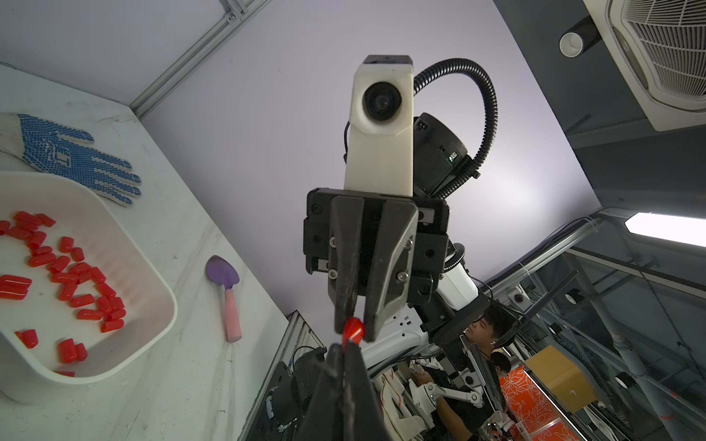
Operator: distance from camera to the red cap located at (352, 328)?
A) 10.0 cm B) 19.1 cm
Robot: A
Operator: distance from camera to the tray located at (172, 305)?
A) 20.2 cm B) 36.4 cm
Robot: B
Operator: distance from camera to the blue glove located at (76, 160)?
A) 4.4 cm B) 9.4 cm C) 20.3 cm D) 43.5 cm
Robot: D
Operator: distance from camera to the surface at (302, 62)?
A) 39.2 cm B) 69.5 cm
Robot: B
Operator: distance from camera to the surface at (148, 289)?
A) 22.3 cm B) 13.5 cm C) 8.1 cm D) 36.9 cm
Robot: D
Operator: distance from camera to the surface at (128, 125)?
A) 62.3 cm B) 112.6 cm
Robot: A
